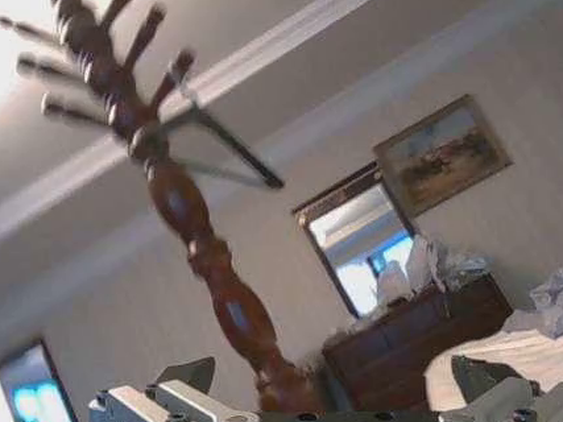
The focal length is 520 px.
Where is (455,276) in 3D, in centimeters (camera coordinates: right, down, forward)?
(107.8, 40.4, 314.1)

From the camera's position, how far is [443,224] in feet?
12.211

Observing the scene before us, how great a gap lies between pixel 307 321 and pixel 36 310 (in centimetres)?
235.8

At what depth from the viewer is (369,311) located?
3.681 meters

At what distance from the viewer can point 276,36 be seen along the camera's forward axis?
312.9 centimetres

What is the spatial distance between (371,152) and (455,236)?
2.923ft

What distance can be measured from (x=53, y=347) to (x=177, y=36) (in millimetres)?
2923

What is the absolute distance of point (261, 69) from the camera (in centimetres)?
319.2

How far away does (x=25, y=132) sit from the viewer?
2849 millimetres

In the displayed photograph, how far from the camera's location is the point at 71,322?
4343mm

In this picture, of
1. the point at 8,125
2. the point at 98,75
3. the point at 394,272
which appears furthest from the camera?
the point at 394,272

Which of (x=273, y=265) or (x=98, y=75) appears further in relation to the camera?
(x=273, y=265)

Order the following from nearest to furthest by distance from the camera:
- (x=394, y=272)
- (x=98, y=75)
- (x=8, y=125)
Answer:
(x=98, y=75), (x=8, y=125), (x=394, y=272)

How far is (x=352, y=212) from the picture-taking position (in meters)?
3.859

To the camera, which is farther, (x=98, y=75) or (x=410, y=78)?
(x=410, y=78)

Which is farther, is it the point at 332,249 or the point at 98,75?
the point at 332,249

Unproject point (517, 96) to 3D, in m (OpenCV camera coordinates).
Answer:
(1.721, -0.829, 3.753)

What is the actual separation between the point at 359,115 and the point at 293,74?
2.635 ft

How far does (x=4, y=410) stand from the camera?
4.401m

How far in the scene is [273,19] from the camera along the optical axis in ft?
9.941

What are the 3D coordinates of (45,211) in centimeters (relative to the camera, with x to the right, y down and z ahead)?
(-150.9, 0.9, 340.7)

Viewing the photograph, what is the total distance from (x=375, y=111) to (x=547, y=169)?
1317mm

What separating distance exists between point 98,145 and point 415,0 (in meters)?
2.198
